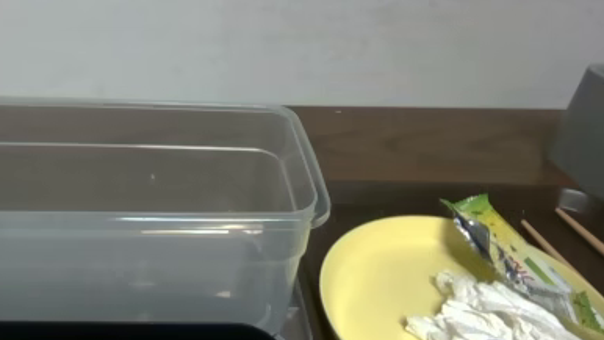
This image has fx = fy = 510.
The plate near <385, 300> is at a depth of thirty-four centimetres.
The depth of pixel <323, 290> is thirty-two centimetres.
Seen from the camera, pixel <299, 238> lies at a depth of twenty-seven centimetres.
